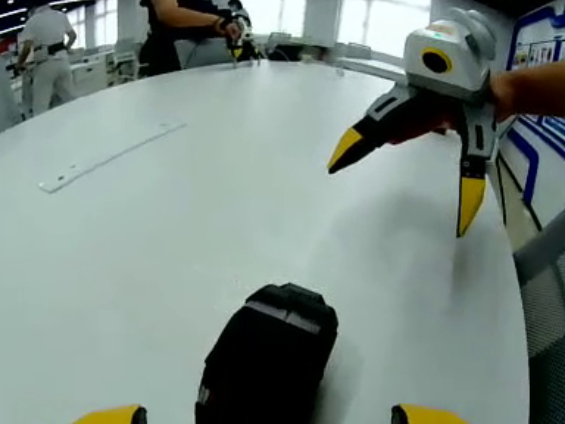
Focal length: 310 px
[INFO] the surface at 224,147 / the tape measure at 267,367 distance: 42 cm
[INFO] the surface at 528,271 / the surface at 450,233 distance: 13 cm
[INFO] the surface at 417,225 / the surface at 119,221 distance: 33 cm
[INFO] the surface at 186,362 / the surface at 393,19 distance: 610 cm
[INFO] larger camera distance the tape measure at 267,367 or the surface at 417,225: the surface at 417,225
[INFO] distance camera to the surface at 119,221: 30 cm
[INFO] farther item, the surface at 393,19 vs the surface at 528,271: the surface at 393,19
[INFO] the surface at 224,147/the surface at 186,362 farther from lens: the surface at 224,147
